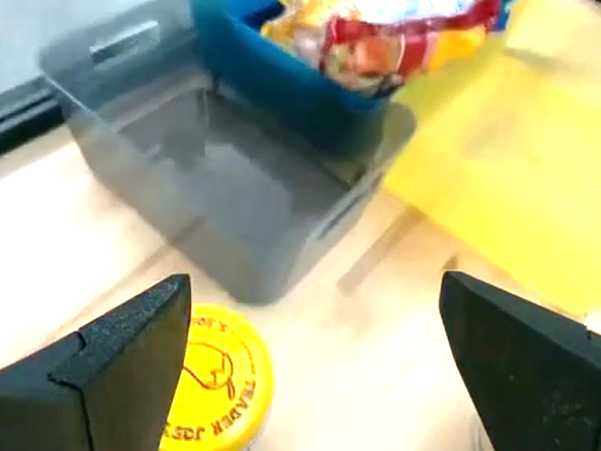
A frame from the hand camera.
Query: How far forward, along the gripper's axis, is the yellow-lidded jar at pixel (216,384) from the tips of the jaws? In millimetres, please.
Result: 13 mm.
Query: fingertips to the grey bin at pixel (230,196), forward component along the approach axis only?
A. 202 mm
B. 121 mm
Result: A
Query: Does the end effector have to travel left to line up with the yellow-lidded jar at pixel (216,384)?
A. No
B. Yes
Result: B
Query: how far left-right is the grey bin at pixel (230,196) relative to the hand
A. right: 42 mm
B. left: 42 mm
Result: B
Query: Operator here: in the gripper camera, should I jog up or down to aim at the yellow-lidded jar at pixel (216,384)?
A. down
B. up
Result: A
